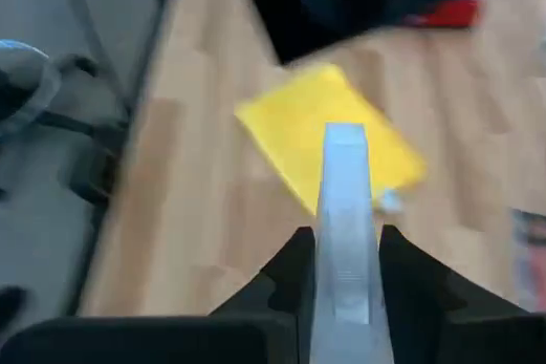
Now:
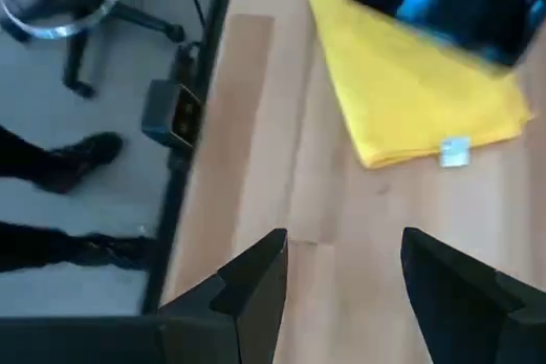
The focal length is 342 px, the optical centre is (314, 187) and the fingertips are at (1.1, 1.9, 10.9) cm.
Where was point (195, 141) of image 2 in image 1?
[114, 195]
